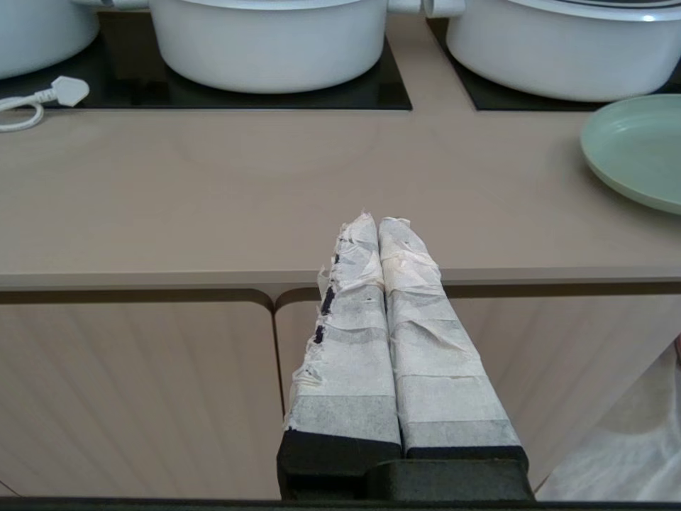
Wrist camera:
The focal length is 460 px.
Between the point at x=224, y=385 and the point at x=255, y=452, the greater distance from the camera belongs to the point at x=255, y=452.
The range from the camera to the point at x=3, y=213 is 38.2cm.
The 3D distance between the point at x=490, y=326 and the point at x=272, y=233 comes to 21.1cm.
From the lens, the point at x=490, y=326 is about 41.4cm away.
